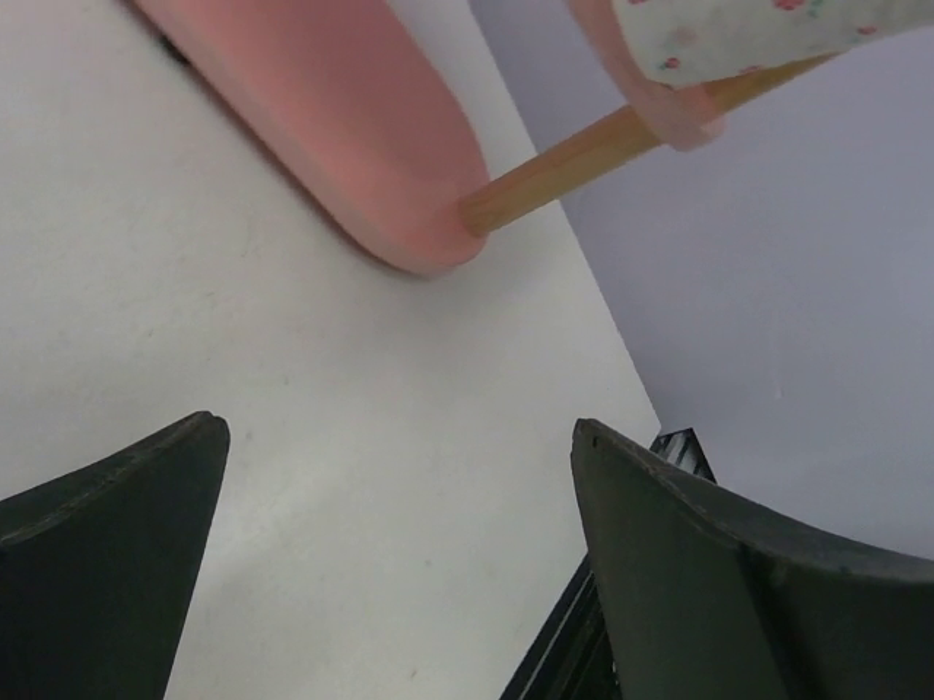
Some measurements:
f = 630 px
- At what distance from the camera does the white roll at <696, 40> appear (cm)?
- 25.1 cm.
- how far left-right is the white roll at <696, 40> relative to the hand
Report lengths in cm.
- Right: 11.5 cm.
